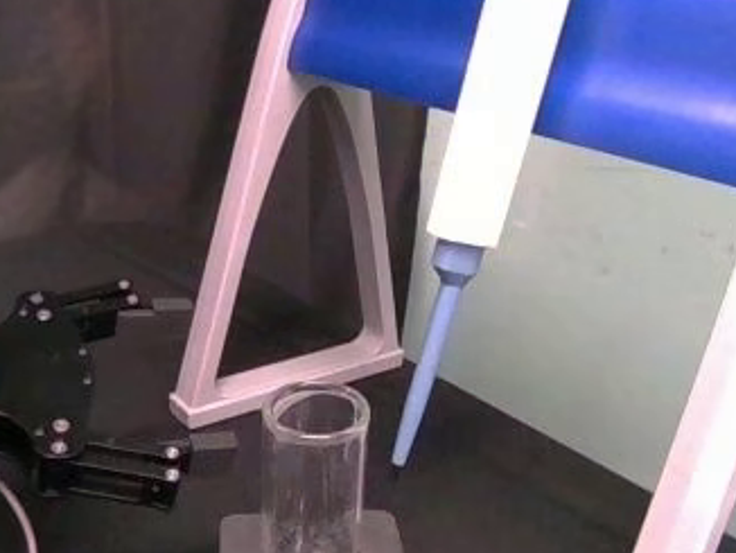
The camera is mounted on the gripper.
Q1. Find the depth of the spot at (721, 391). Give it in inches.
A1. approx. 12 inches

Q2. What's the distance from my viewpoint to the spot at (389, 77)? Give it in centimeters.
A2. approx. 42 centimeters

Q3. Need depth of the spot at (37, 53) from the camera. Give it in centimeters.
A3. approx. 72 centimeters

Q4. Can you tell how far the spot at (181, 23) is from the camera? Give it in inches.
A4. approx. 31 inches

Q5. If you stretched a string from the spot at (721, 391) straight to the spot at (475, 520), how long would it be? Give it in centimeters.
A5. approx. 21 centimeters

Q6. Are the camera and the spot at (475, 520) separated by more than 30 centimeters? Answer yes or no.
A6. yes

